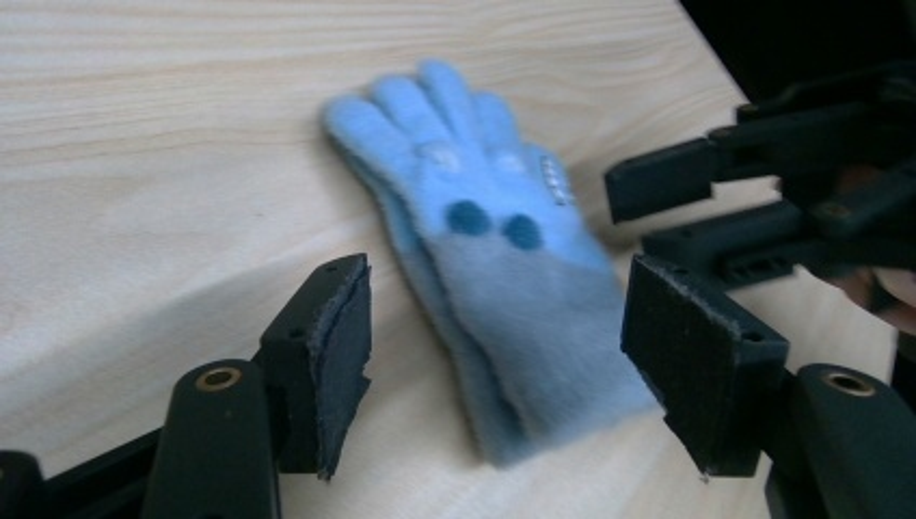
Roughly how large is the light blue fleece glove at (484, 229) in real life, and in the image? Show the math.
Physical size ≈ 12.6 cm
Endpoints: (411, 78), (584, 434)
Apparent size = √((584 - 411)² + (434 - 78)²) = 396 px
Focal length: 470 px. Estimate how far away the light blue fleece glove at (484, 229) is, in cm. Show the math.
Depth = focal length · physical size / apparent size = 470 · 12.6 / 396 = 15.0 cm
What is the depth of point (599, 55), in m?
0.270
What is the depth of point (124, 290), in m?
0.105
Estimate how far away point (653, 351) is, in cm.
8.9
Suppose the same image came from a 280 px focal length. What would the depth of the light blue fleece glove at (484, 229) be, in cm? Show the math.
Depth = focal length · physical size / apparent size = 280 · 12.6 / 396 = 8.9 cm
